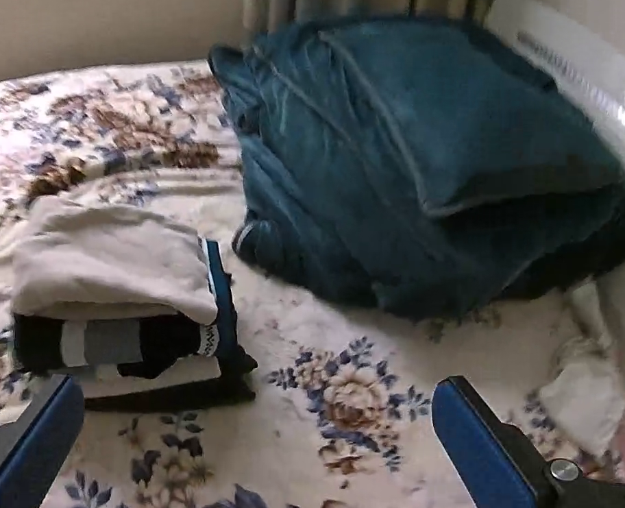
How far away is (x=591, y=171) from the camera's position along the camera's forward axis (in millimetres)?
657

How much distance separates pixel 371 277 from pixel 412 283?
68 mm

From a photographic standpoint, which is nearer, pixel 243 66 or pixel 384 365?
pixel 384 365

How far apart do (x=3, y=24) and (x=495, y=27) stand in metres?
1.889

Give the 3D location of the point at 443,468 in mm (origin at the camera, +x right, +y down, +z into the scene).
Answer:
(213, 326, 590)

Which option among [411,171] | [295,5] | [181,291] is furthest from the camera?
[295,5]

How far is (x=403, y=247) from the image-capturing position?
670mm

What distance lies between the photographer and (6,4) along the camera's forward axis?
1.167 meters

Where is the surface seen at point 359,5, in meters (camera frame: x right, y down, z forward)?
(0.189, -0.856, 1.318)

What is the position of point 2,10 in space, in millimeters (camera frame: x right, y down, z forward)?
(-1179, -991, 1178)

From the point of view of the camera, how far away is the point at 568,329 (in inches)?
32.54

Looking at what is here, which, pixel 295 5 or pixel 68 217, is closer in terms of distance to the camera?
pixel 68 217

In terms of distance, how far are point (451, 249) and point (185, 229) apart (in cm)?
41.6

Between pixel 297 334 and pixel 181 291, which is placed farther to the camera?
pixel 297 334

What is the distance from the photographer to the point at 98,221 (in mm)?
565

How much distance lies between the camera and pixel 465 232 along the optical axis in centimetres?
67.5

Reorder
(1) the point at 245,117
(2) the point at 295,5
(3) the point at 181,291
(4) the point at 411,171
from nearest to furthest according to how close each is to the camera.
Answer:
1. (3) the point at 181,291
2. (4) the point at 411,171
3. (1) the point at 245,117
4. (2) the point at 295,5

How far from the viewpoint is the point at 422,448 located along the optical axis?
0.609 m

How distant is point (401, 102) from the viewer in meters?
0.758

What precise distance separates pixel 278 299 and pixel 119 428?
0.346 meters

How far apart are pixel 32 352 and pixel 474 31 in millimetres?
1403

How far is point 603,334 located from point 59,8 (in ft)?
6.589

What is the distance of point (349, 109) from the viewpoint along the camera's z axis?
80.5cm
